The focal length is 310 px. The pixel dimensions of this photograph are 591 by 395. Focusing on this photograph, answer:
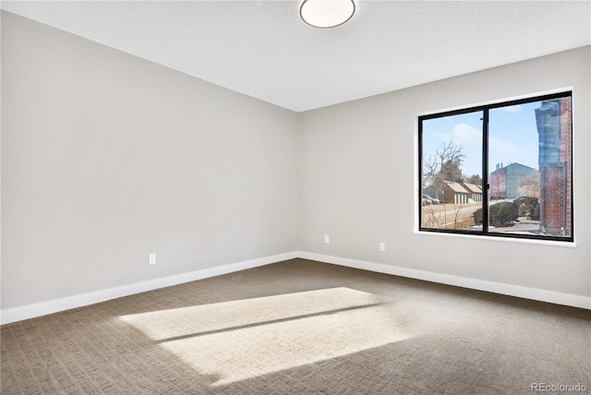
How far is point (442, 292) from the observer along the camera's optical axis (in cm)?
360

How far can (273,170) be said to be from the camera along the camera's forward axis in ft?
17.0

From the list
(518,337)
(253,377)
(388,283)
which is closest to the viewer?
(253,377)

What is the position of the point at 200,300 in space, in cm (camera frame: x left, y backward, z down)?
(99, -327, 107)

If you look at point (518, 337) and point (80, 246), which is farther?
point (80, 246)

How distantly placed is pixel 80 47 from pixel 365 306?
3791 millimetres

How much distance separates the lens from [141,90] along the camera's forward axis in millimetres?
3531

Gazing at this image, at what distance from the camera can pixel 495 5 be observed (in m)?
2.45

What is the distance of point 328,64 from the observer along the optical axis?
11.7ft

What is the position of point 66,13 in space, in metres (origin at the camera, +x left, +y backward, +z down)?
(1.94, -2.66, -1.56)

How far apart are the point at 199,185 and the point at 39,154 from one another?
5.49ft

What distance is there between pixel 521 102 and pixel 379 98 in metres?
1.71

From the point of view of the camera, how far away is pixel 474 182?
394cm

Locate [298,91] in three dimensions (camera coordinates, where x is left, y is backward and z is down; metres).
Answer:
(-0.05, -4.51, -1.52)

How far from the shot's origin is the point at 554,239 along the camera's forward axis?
334cm

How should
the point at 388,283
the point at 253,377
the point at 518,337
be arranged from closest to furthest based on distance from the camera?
the point at 253,377 → the point at 518,337 → the point at 388,283

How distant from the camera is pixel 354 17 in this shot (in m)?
2.64

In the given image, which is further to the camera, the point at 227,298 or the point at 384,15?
the point at 227,298

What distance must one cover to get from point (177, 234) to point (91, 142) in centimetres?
137

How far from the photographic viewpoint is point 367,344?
2.32 metres

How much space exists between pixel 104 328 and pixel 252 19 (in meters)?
2.86

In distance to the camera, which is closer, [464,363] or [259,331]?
[464,363]

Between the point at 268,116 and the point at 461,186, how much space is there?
9.91 ft
